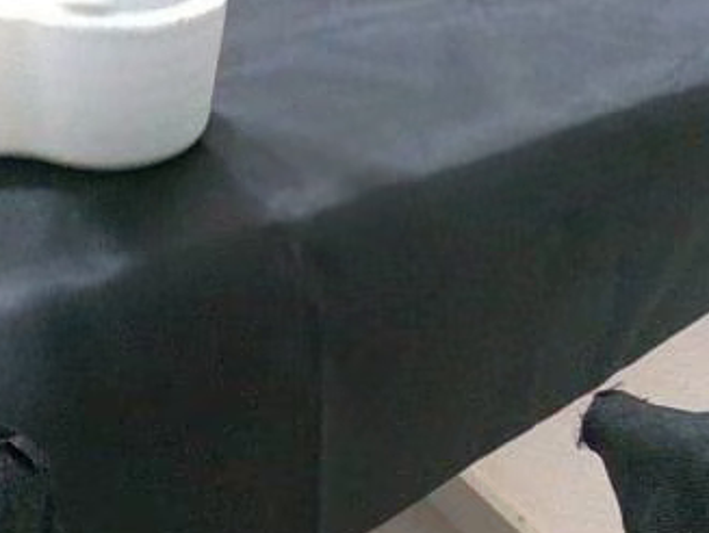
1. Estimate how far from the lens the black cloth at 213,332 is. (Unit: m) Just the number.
0.207
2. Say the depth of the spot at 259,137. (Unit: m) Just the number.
0.239
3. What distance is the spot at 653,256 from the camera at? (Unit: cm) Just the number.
32.8
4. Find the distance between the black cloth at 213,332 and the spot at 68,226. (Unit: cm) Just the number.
4.2
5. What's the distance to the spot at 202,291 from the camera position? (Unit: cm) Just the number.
20.2
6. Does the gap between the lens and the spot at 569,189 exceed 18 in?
no
